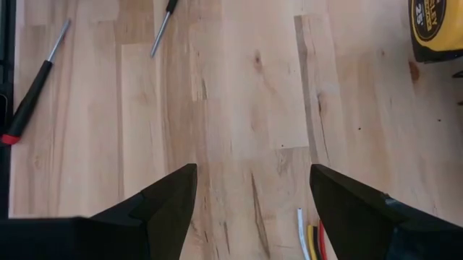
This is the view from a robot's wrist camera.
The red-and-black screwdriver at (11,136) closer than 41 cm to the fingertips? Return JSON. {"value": true}
